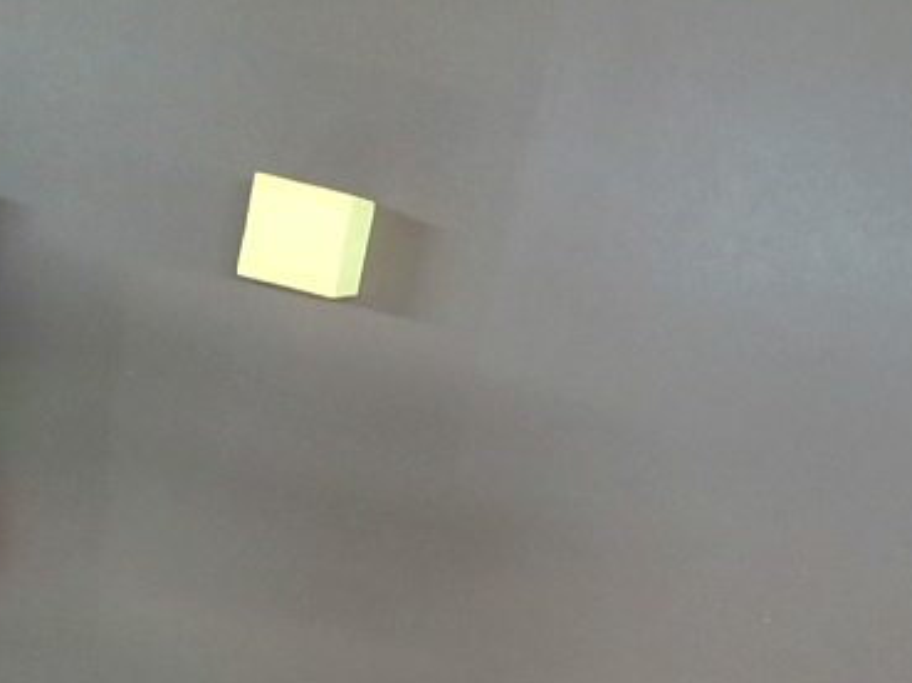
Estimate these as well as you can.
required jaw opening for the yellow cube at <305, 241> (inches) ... 2.8
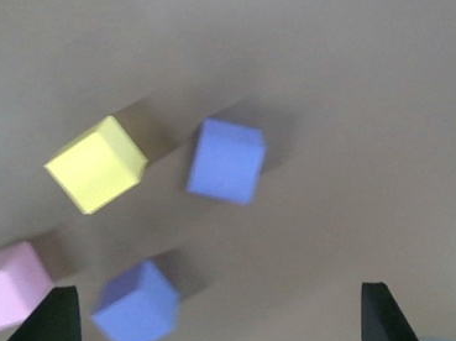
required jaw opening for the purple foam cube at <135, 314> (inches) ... 3.3
